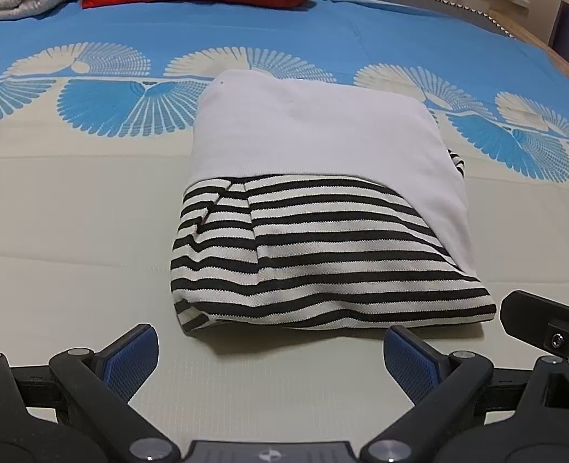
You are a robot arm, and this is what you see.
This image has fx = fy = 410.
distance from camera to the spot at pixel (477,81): 73.0 cm
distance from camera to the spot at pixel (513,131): 59.0 cm
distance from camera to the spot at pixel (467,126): 57.1 cm
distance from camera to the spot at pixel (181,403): 23.3 cm
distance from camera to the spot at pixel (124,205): 35.2 cm
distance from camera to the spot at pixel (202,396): 23.8 cm
